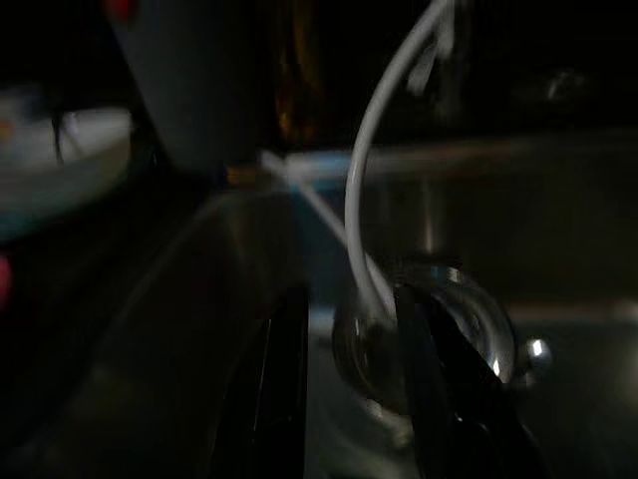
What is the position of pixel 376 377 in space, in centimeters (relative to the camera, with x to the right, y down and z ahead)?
(5.6, 14.1, 39.7)

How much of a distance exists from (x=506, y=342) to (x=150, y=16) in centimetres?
41.9

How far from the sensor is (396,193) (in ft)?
1.364

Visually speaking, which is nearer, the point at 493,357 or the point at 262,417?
the point at 262,417

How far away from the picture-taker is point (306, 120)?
0.441 metres

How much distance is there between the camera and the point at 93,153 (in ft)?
1.115

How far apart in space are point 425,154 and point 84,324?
1.073ft

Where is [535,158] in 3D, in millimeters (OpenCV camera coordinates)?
(204, -72, 380)

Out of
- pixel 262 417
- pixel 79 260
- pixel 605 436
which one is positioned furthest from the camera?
pixel 605 436

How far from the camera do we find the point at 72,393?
23.5 cm

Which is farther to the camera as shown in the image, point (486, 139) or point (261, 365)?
point (486, 139)

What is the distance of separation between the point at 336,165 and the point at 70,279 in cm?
25.9

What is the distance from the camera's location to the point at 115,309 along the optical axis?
0.924 feet

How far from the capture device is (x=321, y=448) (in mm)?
392

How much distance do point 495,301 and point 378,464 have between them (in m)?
0.195

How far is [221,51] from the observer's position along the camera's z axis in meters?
0.353

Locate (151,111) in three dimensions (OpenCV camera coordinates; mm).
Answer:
(-163, -119, 390)

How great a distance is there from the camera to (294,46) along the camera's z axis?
0.392m

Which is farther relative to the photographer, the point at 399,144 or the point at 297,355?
the point at 399,144

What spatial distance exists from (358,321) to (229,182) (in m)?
0.200

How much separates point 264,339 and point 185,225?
1.049 ft

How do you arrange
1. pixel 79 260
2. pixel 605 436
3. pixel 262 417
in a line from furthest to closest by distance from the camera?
1. pixel 605 436
2. pixel 79 260
3. pixel 262 417

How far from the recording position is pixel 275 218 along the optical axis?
424 millimetres
